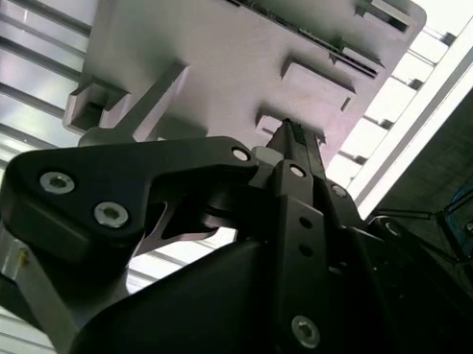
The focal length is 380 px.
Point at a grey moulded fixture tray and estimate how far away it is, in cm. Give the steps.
Location: (281, 32)
Endpoints: (95, 19), (397, 62)
Size in the image = √((397 - 95)² + (62 - 19)²) = 305 px
Actual size ≈ 22.7 cm
Depth = focal length × actual size / size in the image = 380 × 22.7 / 305 = 28.3 cm
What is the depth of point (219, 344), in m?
0.063
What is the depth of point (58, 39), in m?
0.294
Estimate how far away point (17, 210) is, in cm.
7.0
